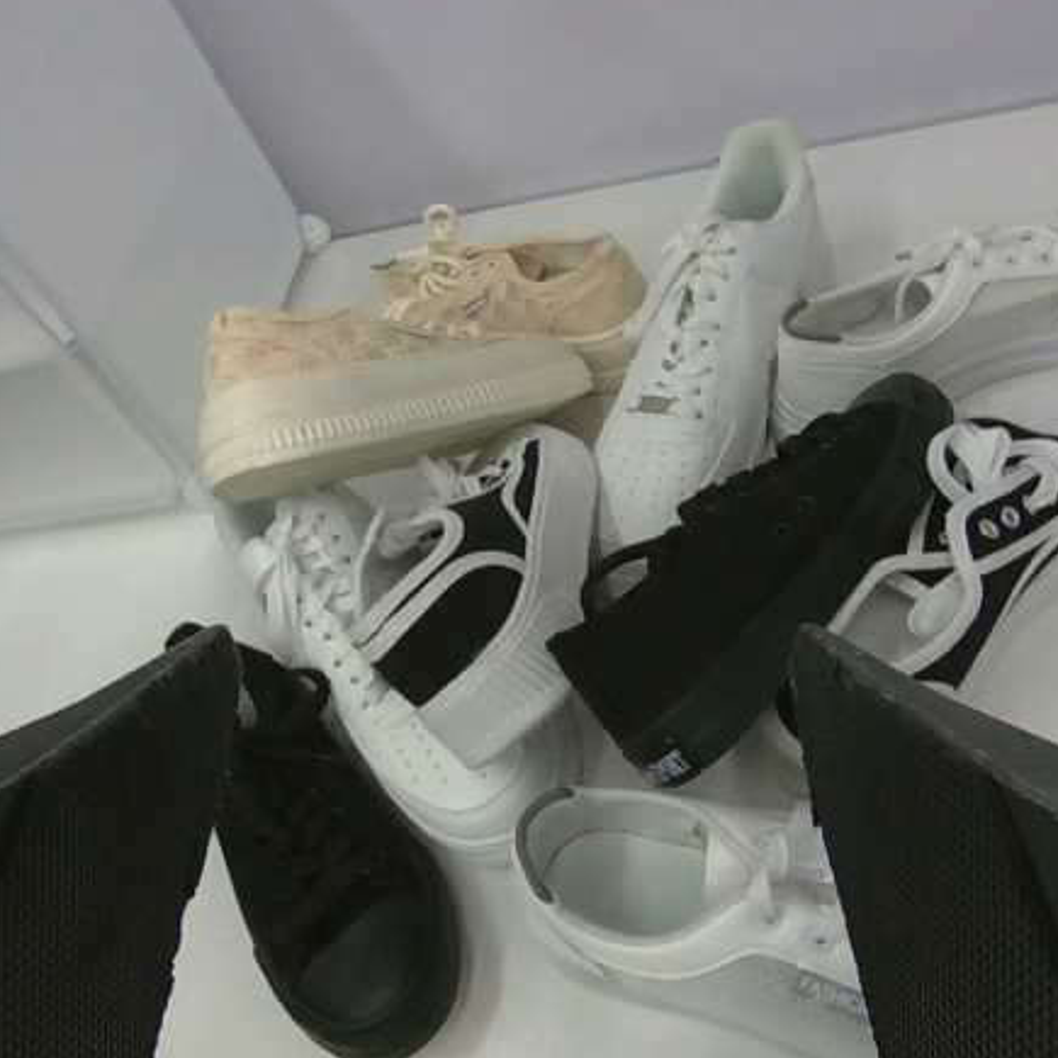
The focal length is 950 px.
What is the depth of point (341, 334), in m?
0.476
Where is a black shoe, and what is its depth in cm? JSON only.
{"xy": [679, 662], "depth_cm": 35.4}
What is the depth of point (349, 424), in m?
0.453
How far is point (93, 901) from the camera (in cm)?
9.7
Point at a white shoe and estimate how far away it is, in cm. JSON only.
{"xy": [971, 310], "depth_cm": 47.6}
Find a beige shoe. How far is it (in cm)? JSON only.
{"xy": [317, 395], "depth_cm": 44.9}
